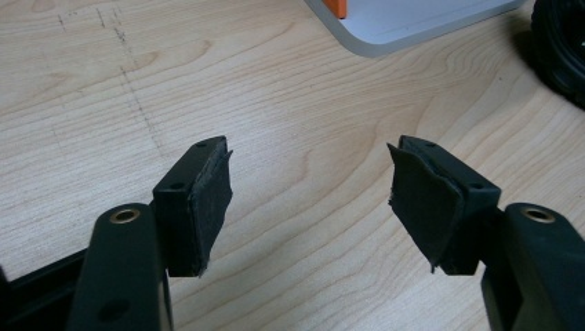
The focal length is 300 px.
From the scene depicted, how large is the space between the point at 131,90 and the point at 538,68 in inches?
12.55

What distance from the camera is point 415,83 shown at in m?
0.212

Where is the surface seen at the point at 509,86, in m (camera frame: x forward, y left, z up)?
(0.235, -0.174, 0.063)

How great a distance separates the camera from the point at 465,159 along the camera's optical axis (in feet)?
0.620

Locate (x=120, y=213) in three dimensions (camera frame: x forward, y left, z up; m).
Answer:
(0.073, 0.042, -0.012)

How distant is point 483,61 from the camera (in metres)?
0.244

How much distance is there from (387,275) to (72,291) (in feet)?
0.410

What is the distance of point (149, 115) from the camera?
15.6cm

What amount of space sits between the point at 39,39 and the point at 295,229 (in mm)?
174

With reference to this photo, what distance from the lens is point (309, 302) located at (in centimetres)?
13.0

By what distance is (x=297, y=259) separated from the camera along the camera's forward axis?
0.138 metres

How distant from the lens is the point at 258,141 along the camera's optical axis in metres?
0.163

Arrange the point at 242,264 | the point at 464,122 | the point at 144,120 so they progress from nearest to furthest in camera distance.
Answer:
1. the point at 242,264
2. the point at 144,120
3. the point at 464,122

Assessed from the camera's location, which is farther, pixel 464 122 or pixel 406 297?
pixel 464 122

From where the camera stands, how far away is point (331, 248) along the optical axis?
14.4 centimetres

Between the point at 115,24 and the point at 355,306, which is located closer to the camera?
the point at 355,306

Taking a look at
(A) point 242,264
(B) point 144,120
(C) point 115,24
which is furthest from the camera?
(C) point 115,24

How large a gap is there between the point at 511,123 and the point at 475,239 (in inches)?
7.27

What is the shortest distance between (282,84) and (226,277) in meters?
0.116

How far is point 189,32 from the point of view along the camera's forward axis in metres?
0.190

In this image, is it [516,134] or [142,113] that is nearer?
[142,113]

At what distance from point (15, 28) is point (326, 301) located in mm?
217

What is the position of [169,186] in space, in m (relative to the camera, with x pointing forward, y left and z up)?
(0.074, 0.030, -0.005)
